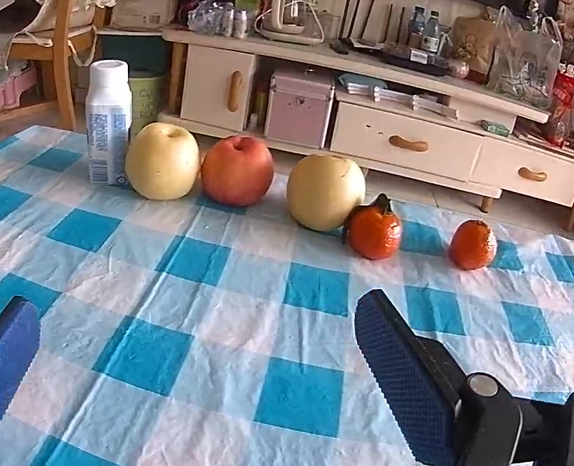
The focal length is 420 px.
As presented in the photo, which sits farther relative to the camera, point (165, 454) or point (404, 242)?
point (404, 242)

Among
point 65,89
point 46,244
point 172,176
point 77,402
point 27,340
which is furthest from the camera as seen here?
point 65,89

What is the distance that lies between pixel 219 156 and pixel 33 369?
0.883 ft

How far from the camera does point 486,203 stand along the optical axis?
1.521m

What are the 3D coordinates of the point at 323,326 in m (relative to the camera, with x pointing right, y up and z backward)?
(0.030, -0.074, -0.325)

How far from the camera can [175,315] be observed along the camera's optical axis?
0.996 ft

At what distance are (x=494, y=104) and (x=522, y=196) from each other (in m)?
0.525

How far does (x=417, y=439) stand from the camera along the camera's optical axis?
84mm

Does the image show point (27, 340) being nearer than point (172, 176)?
Yes

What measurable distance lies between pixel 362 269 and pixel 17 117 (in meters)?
1.762

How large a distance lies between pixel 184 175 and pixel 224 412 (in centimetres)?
24.1

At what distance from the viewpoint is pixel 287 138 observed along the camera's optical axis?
1415mm

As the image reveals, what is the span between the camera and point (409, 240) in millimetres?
446

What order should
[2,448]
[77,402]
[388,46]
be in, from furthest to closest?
[388,46]
[77,402]
[2,448]

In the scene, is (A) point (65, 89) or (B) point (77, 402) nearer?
(B) point (77, 402)

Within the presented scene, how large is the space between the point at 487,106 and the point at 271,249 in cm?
130.2

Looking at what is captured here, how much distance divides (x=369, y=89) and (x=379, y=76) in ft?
0.241

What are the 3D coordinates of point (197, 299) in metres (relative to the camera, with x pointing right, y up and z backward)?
(-0.069, -0.053, -0.323)

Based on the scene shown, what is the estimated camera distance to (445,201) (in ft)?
5.006

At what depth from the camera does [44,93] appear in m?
1.693

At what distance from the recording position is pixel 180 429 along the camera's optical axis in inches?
9.02

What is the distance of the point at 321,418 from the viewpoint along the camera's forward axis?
10.09 inches

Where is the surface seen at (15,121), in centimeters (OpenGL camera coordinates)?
(-115.6, 46.9, -148.2)
